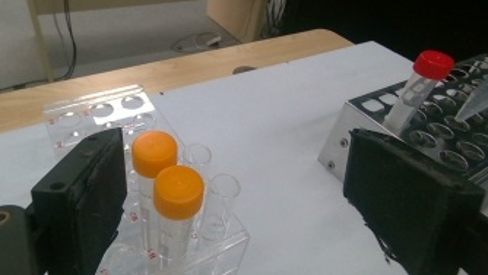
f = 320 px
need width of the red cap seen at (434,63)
0.8 in
